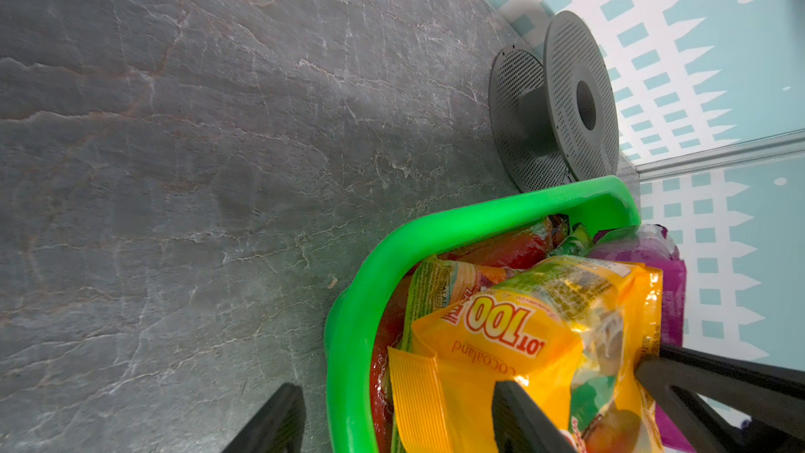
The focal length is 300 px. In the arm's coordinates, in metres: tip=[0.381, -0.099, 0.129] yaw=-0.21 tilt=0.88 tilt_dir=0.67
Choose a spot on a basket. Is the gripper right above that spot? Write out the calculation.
Basket: pixel (352, 439)
Spot straight below the gripper: (354, 382)
Gap right in the picture ≈ 0.000 m
Gap up in the picture ≈ -0.019 m
Picture right, in the arm's axes = (cos(yaw), sin(yaw)) = (cos(-0.21), sin(-0.21)) = (0.978, -0.208)
Picture up, in the arm's axes = (-sin(yaw), cos(yaw)) = (0.208, 0.978)
Move = gap right * picture right + gap up * picture up = 0.000 * (0.978, -0.208) + (-0.019) * (0.208, 0.978) = (-0.004, -0.019) m
Target = tip + move = (0.381, -0.099) + (-0.004, -0.019) = (0.377, -0.118) m
Distance to move = sqrt((-0.004)^2 + (-0.019)^2) = 0.019 m
Lined up (within 0.02 m)? 0.019 < 0.02, so yes
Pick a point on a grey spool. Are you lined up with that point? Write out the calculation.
Grey spool: pixel (552, 108)
Spot straight below the gripper: (354, 382)
Gap right in the picture ≈ 0.227 m
Gap up in the picture ≈ 0.193 m
Picture right, in the arm's axes = (cos(yaw), sin(yaw)) = (cos(-0.21), sin(-0.21)) = (0.978, -0.208)
Picture up, in the arm's axes = (-sin(yaw), cos(yaw)) = (0.208, 0.978)
Move = gap right * picture right + gap up * picture up = 0.227 * (0.978, -0.208) + 0.193 * (0.208, 0.978) = (0.262, 0.142) m
Target = tip + move = (0.381, -0.099) + (0.262, 0.142) = (0.643, 0.043) m
Distance to move = sqrt(0.262^2 + 0.142^2) = 0.298 m
Lined up (within 0.02 m)? 0.298 >= 0.02, so no
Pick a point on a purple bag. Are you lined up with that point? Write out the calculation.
Purple bag: pixel (641, 244)
Spot straight below the gripper: (354, 382)
Gap right in the picture ≈ 0.232 m
Gap up in the picture ≈ 0.063 m
Picture right, in the arm's axes = (cos(yaw), sin(yaw)) = (cos(-0.21), sin(-0.21)) = (0.978, -0.208)
Picture up, in the arm's axes = (-sin(yaw), cos(yaw)) = (0.208, 0.978)
Move = gap right * picture right + gap up * picture up = 0.232 * (0.978, -0.208) + 0.063 * (0.208, 0.978) = (0.240, 0.013) m
Target = tip + move = (0.381, -0.099) + (0.240, 0.013) = (0.621, -0.086) m
Distance to move = sqrt(0.240^2 + 0.013^2) = 0.240 m
Lined up (within 0.02 m)? 0.240 >= 0.02, so no
